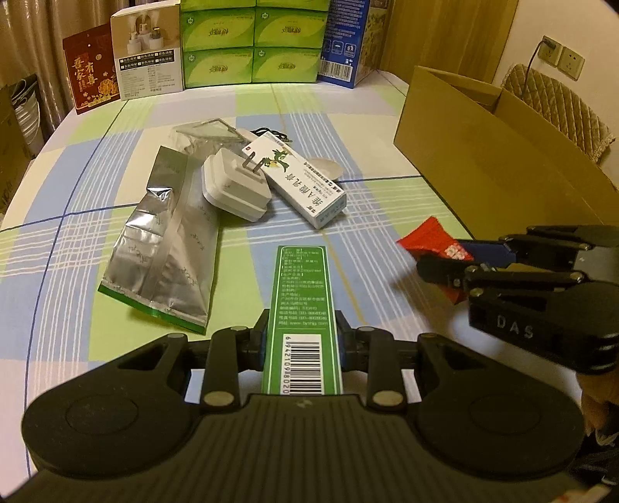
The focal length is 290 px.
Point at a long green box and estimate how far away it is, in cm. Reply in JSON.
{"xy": [301, 362], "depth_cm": 10.4}
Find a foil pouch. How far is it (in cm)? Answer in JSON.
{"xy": [159, 269], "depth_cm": 18.3}
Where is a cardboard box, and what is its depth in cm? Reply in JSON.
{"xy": [499, 165], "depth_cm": 23.0}
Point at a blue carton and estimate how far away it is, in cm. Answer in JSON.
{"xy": [355, 32], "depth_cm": 44.0}
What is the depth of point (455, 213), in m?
0.319
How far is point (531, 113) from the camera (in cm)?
31.9
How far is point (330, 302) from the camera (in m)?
0.130
